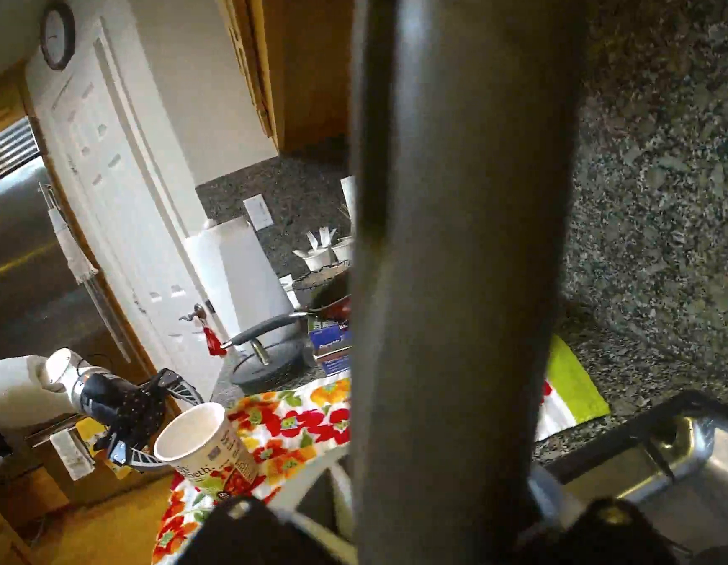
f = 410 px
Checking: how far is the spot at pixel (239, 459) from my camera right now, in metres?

0.47 metres

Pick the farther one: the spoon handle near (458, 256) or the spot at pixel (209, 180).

the spot at pixel (209, 180)

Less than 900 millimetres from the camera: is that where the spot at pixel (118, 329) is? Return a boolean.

false

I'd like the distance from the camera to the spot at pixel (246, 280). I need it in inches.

35 inches

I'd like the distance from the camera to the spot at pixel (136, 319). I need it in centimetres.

211 centimetres

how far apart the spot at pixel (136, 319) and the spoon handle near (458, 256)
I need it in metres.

2.38 metres

